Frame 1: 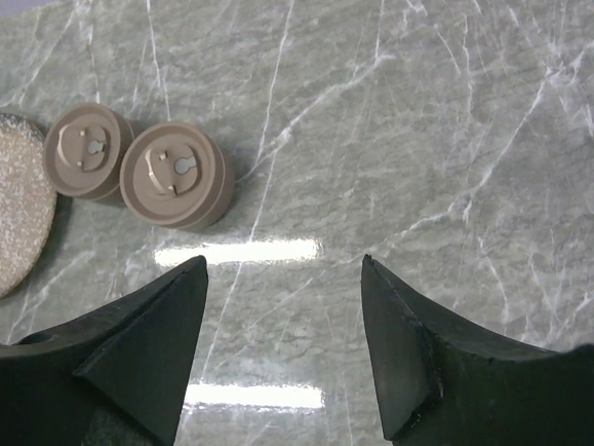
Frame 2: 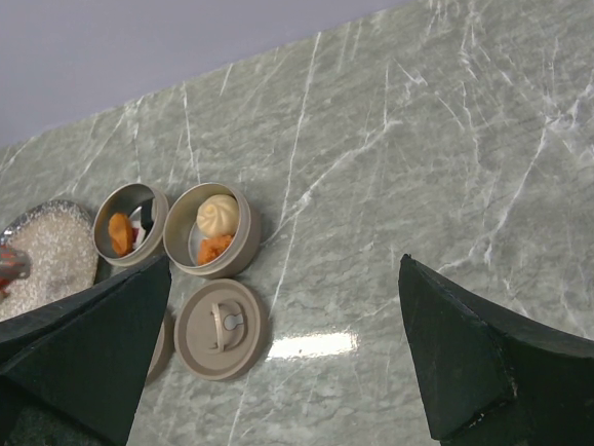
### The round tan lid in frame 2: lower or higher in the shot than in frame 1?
Lower.

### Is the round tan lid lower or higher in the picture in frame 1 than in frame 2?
Higher.

